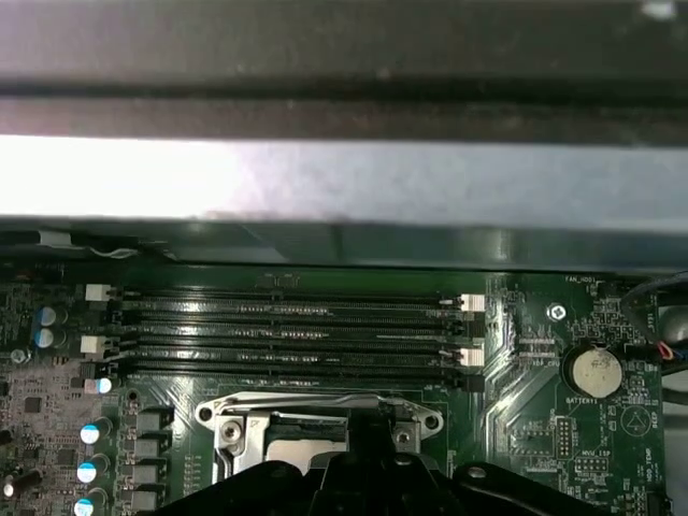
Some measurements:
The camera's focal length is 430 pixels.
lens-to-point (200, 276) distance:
18.5 cm.
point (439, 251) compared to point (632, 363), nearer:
Point (439, 251).
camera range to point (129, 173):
3.4 cm.
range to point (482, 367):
16.3 cm.
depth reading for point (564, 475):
17.4 cm.
